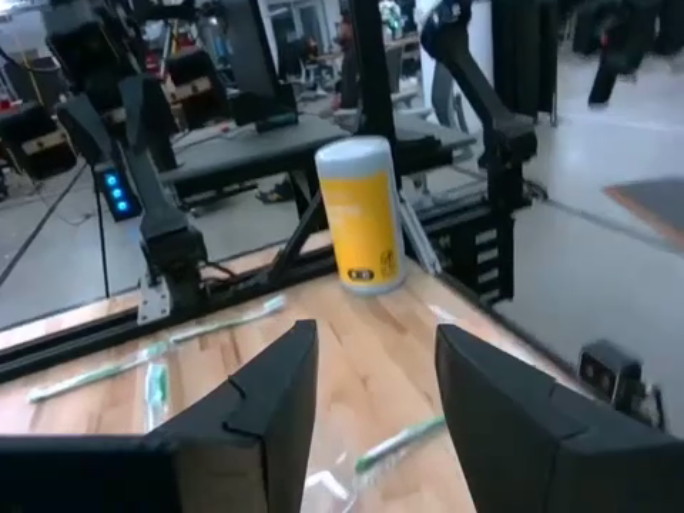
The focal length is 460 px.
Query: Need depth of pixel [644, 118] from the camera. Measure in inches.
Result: around 157.6in
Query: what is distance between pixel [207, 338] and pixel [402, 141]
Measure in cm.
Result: around 63.7cm
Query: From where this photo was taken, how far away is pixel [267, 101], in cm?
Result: around 124.0cm
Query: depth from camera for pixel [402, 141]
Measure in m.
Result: around 1.057m
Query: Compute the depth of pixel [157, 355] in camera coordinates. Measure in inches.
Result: around 25.5in
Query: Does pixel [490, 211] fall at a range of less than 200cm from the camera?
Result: yep
